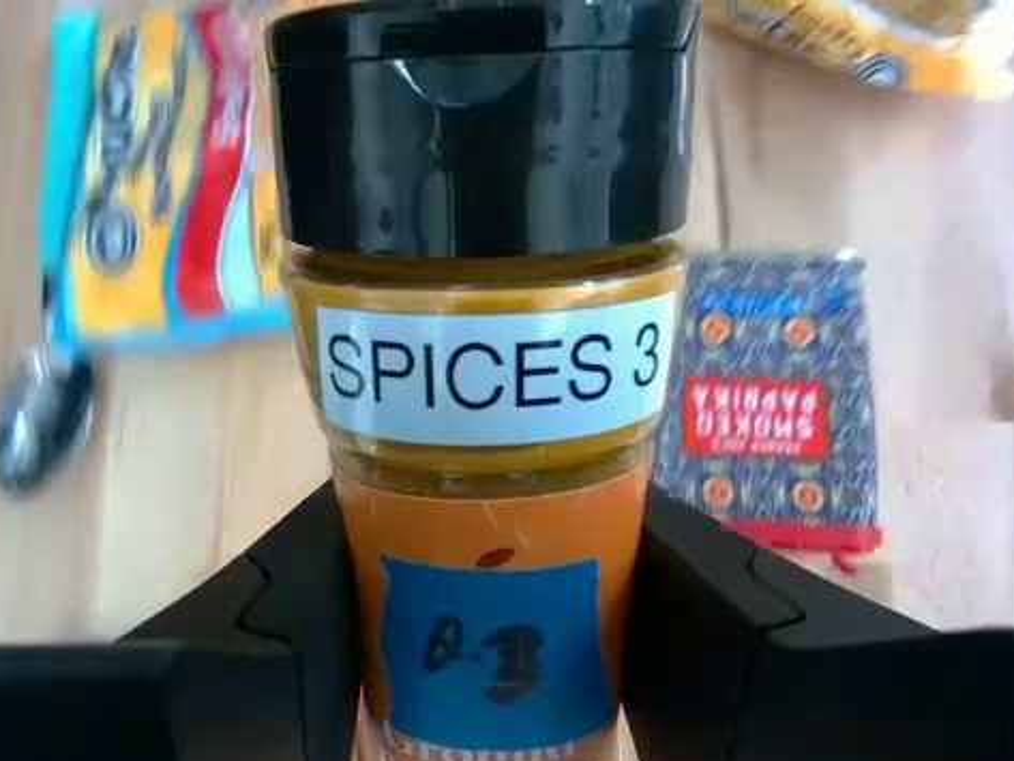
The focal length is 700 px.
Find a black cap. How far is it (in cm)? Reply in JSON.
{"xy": [483, 116], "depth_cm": 5.7}
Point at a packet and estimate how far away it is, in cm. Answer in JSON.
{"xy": [931, 46], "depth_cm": 20.9}
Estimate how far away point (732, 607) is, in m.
0.07
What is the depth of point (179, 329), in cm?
23.5
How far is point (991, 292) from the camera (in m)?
0.22
